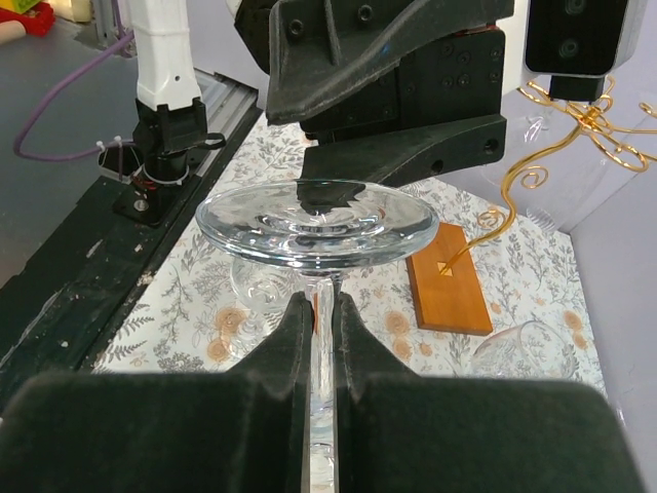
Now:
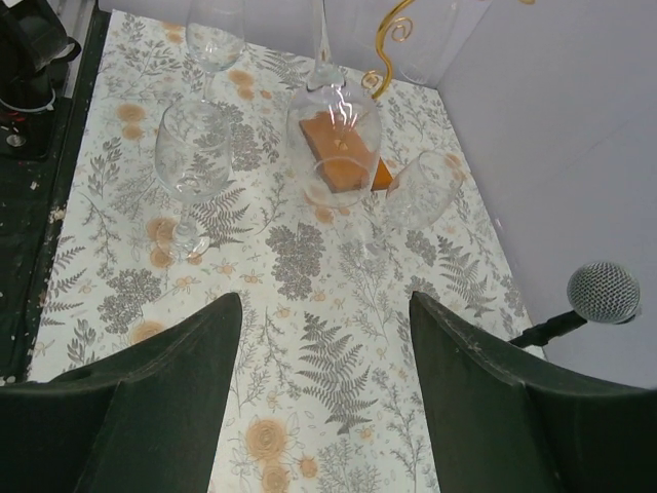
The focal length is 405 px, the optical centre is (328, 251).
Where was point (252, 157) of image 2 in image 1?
hidden
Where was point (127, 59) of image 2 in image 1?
[261, 151]
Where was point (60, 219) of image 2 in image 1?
[146, 284]
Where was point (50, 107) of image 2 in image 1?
[180, 182]
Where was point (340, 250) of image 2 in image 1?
hidden
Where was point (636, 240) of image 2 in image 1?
out of view
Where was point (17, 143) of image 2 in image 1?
[141, 208]
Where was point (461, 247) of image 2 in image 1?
hidden
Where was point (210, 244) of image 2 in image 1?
hidden
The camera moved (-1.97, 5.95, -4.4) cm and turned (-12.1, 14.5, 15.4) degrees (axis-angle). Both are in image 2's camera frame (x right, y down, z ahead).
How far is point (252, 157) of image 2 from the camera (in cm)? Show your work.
In image 1: hidden, so can't triangulate
Depth by eye ≈ 64.9 cm
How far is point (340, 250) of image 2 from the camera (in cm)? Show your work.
In image 1: hidden, so can't triangulate
Depth by eye ≈ 61.5 cm
